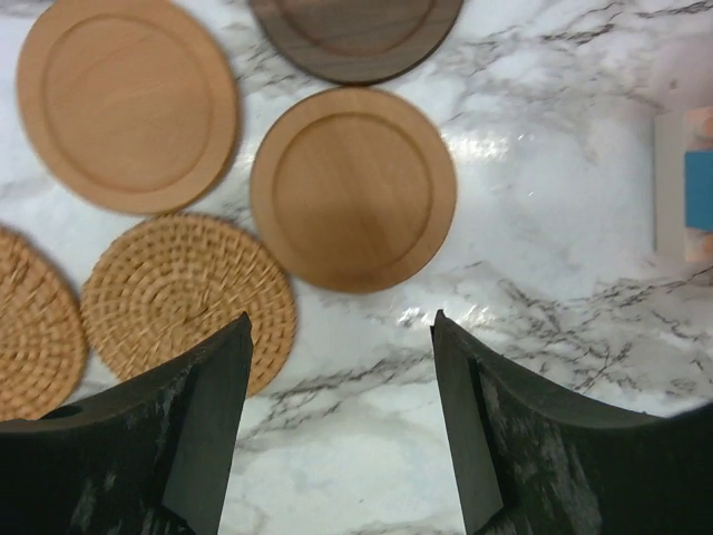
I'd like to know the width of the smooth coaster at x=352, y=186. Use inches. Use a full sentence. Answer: To fit around the smooth coaster at x=352, y=186, the fingers should spread 3.5 in.
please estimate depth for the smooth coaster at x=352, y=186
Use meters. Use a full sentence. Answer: The depth of the smooth coaster at x=352, y=186 is 0.191 m.
